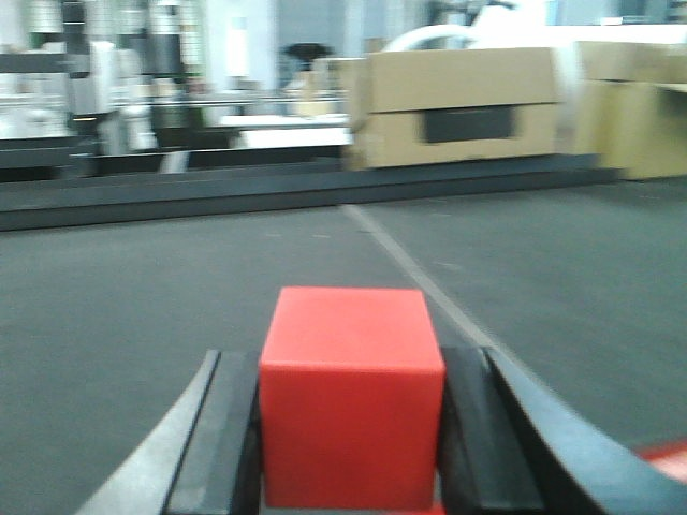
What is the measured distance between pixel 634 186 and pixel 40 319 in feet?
4.256

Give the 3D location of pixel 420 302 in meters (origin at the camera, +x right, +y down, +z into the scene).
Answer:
(0.018, 0.015, 0.125)

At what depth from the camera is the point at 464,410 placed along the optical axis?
0.093 m

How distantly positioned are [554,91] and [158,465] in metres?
1.361

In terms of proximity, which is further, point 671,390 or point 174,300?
point 174,300

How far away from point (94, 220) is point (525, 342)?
84.5 cm

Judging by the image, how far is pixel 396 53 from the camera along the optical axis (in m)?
1.111

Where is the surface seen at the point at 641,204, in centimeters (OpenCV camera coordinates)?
(64.7, -7.5, 115.7)

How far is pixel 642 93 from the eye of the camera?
4.315 feet

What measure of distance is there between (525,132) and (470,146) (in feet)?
0.472

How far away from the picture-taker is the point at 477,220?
3.527 ft

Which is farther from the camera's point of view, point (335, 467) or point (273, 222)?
point (273, 222)

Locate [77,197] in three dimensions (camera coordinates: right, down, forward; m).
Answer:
(-0.521, -0.080, 1.044)

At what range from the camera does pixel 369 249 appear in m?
0.924

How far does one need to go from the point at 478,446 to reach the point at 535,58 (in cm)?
132.4

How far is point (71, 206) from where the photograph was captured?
3.451 ft

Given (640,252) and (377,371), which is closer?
(377,371)

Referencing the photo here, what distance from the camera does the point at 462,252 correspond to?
2.959ft

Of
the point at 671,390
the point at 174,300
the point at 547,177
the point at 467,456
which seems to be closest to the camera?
the point at 467,456

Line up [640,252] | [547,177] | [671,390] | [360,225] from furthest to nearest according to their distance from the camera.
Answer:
[547,177] → [360,225] → [640,252] → [671,390]

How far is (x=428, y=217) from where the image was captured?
1.098 meters

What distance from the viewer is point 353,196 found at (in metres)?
1.211

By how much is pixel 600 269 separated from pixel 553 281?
0.321 ft
